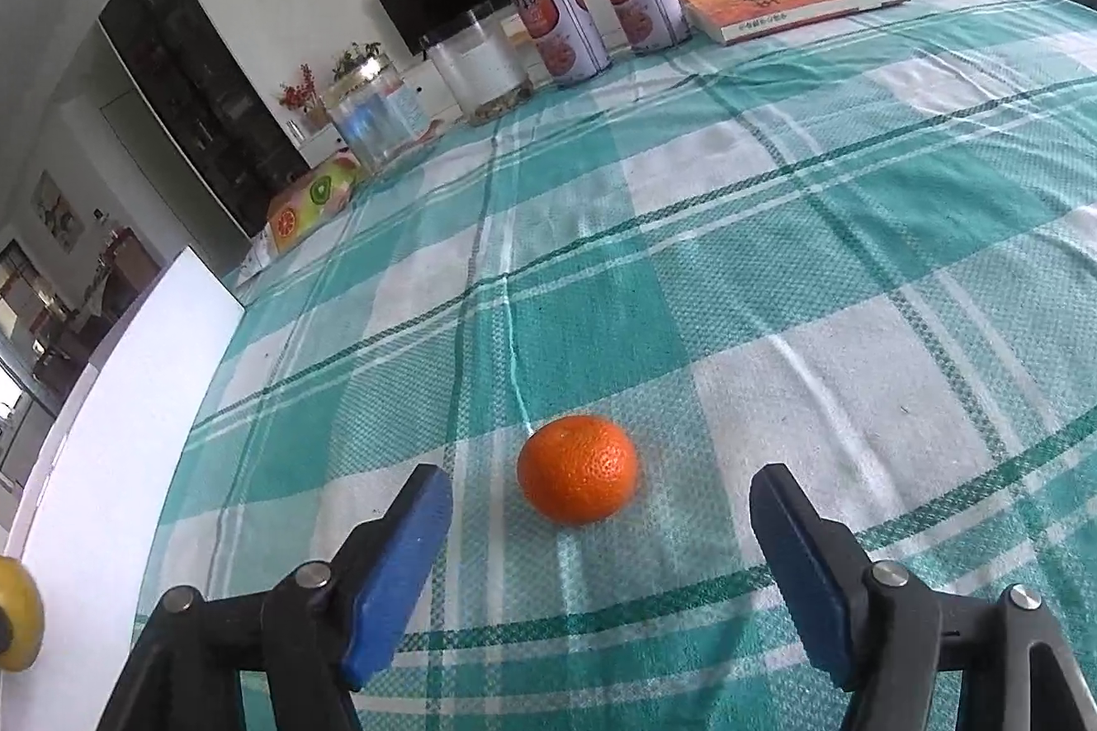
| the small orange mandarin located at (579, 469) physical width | 3 centimetres |
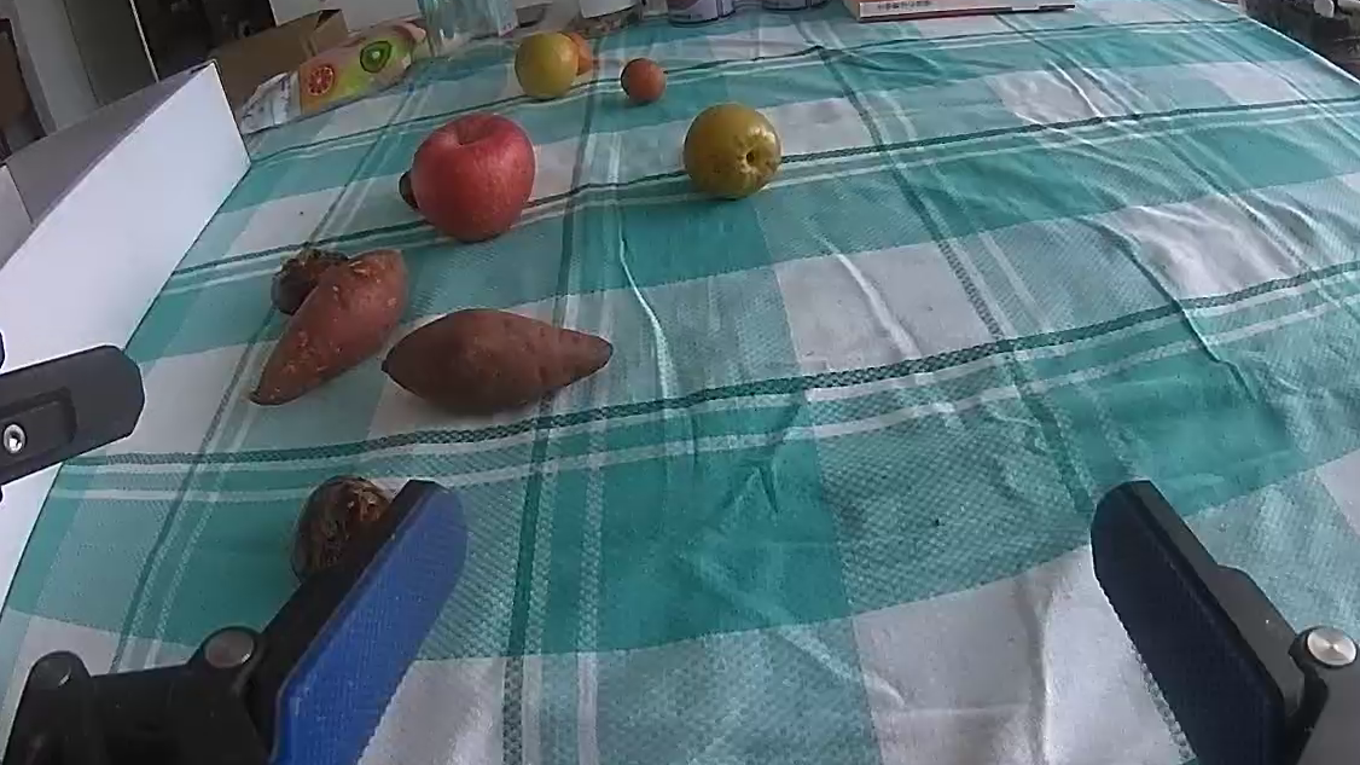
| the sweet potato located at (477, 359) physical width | 4 centimetres |
